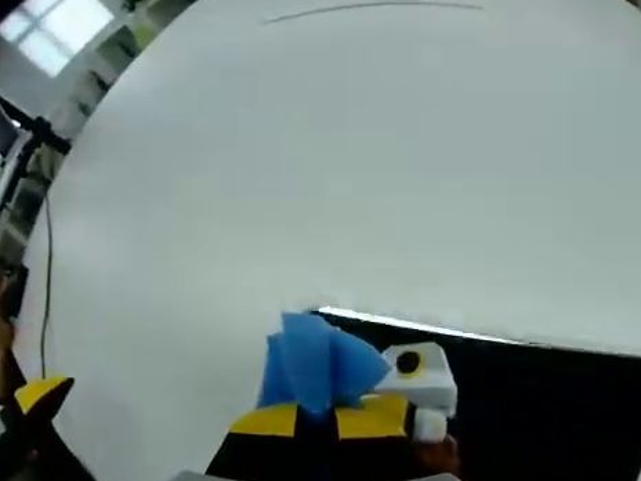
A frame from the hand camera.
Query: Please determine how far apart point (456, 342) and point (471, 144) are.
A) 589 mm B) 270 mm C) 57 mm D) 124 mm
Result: D
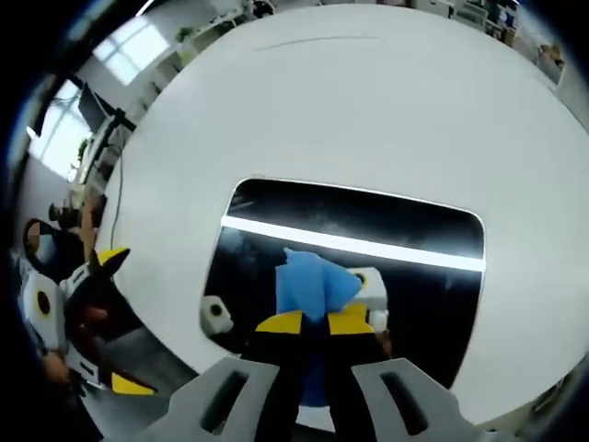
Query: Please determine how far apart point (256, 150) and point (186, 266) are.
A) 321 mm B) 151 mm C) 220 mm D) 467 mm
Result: B
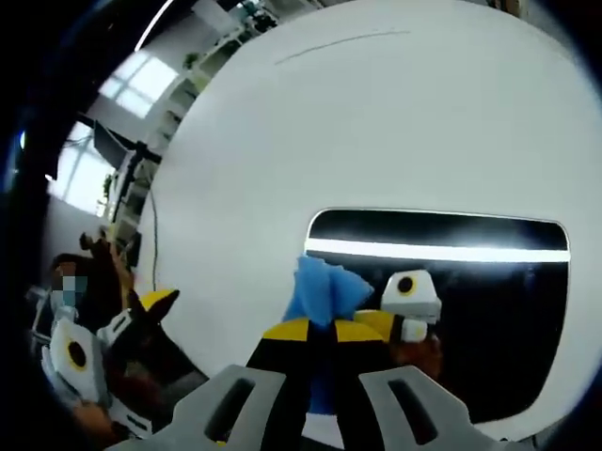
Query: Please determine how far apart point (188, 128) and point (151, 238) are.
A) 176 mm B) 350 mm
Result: B
